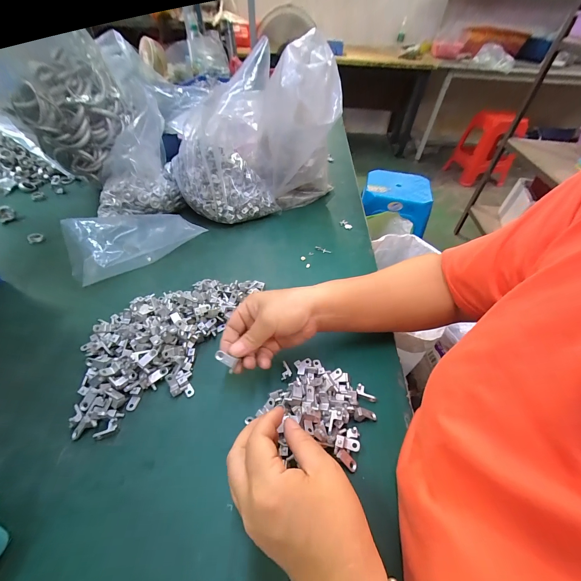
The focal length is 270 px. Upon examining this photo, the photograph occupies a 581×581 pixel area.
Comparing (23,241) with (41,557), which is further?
(23,241)

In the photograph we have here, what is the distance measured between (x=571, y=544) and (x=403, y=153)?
8.544 feet

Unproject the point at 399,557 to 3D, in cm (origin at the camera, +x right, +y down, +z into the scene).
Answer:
(8.6, 21.0, 21.2)

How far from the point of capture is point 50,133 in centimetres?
47.3

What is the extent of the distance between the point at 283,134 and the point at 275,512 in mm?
539

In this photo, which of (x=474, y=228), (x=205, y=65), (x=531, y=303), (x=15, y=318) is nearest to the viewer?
(x=531, y=303)

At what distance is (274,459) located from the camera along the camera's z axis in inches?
7.20

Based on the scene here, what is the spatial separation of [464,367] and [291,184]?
46.3 centimetres

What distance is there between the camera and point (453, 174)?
79.43 inches

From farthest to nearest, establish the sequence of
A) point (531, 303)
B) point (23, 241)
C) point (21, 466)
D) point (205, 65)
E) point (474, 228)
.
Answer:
1. point (474, 228)
2. point (205, 65)
3. point (23, 241)
4. point (21, 466)
5. point (531, 303)

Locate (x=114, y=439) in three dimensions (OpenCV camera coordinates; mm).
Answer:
(-179, 151, 274)

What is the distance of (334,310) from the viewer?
300 mm

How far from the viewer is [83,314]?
1.290ft

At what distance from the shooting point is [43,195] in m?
0.605

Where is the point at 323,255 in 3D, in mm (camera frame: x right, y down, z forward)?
(59, -62, 485)

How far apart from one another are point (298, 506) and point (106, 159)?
0.642 metres

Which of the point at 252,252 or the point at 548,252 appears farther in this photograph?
the point at 252,252

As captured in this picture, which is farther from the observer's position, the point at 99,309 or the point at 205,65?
the point at 205,65

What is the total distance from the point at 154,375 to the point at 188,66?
6.025 ft

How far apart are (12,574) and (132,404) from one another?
13.6 centimetres

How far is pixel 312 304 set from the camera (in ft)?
0.953

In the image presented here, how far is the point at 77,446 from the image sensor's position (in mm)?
268

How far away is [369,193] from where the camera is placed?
1.136 metres
